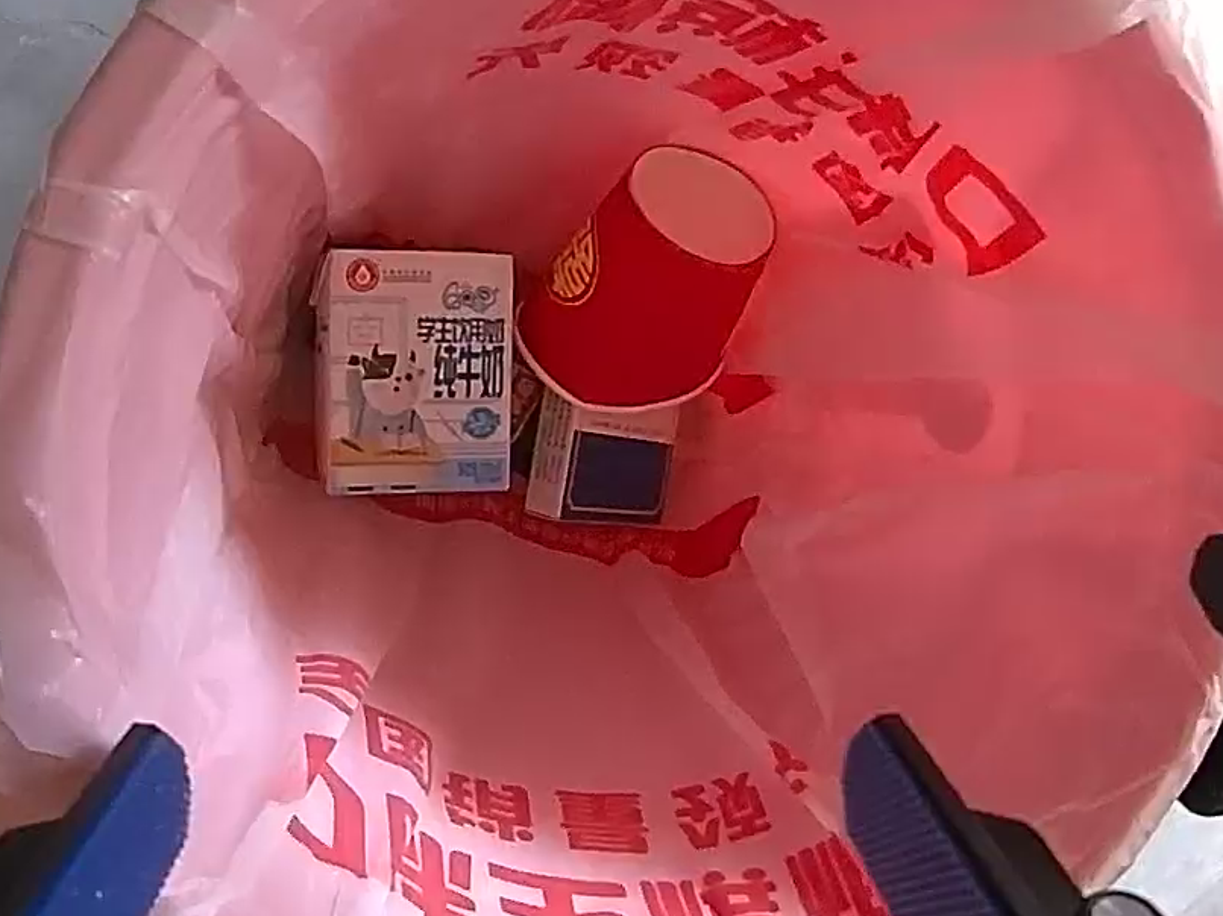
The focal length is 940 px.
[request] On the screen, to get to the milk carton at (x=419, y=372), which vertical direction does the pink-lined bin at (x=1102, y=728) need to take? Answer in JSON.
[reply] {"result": "up"}
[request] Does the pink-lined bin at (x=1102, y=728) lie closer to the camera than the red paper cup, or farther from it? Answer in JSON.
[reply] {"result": "closer"}
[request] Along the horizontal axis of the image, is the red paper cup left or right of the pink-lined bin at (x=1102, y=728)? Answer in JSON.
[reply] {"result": "left"}
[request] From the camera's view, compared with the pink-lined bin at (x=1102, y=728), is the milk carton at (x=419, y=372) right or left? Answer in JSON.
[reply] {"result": "left"}
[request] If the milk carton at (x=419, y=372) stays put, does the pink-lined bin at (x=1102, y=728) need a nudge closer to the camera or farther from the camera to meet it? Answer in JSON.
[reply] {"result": "farther"}
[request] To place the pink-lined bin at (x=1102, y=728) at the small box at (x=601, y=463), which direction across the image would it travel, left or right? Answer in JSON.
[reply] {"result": "left"}
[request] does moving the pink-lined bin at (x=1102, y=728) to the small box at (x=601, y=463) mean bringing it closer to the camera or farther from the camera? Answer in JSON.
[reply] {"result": "farther"}
